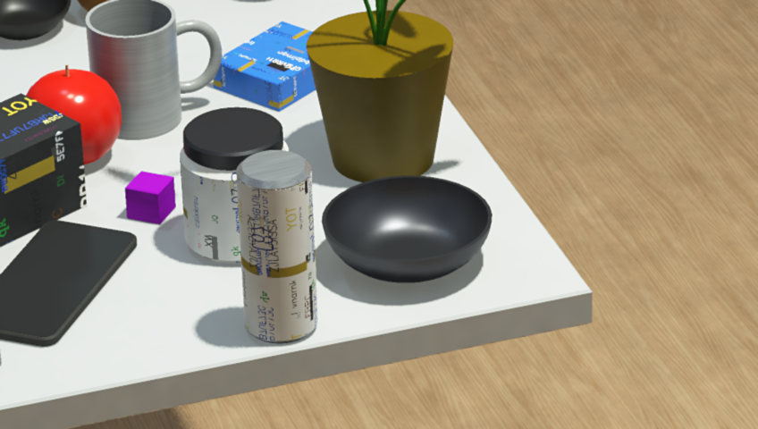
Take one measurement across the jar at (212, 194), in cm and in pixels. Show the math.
Physical size ≈ 11.3 cm
Edges: (190, 247), (249, 108)
Size in pixels = sqrt((249 - 190)^2 + (247 - 108)^2) = 151 px
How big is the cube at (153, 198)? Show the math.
Physical size ≈ 4.1 cm
Edges: (125, 193), (175, 202)
Size in pixels = sqrt((175 - 125)^2 + (202 - 193)^2) = 51 px
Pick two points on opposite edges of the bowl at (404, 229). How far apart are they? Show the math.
Physical size ≈ 12.5 cm
Edges: (323, 229), (490, 229)
Size in pixels = 490 - 323 = 167 px
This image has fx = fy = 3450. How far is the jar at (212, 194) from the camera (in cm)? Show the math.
Depth = focal length * physical size / size in pixels = 3450 * 11.3 / 151 = 258.2 cm
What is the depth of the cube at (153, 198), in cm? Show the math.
Depth = focal length * physical size / size in pixels = 3450 * 4.1 / 51 = 277.4 cm
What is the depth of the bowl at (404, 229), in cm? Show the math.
Depth = focal length * physical size / size in pixels = 3450 * 12.5 / 167 = 258.2 cm
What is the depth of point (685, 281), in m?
3.88
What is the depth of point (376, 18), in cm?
263.9
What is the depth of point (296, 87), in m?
2.78
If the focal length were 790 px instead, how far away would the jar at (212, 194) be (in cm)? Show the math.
Depth = focal length * physical size / size in pixels = 790 * 11.3 / 151 = 59.1 cm
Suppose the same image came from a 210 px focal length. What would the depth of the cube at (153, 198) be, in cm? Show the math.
Depth = focal length * physical size / size in pixels = 210 * 4.1 / 51 = 16.9 cm
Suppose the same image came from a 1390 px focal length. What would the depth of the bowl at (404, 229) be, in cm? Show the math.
Depth = focal length * physical size / size in pixels = 1390 * 12.5 / 167 = 104.0 cm
